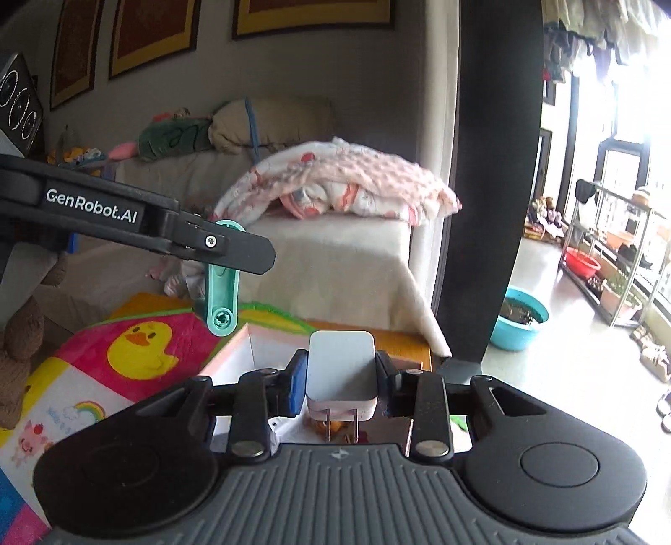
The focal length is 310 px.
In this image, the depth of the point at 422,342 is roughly 43.3 centimeters.
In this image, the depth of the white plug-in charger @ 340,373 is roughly 11.9 centimeters.
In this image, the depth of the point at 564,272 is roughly 201.1 centimeters.
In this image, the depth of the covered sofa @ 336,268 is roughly 42.7 centimeters.
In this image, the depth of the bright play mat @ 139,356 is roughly 35.4 centimeters.
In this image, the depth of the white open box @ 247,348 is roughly 33.5 centimeters.
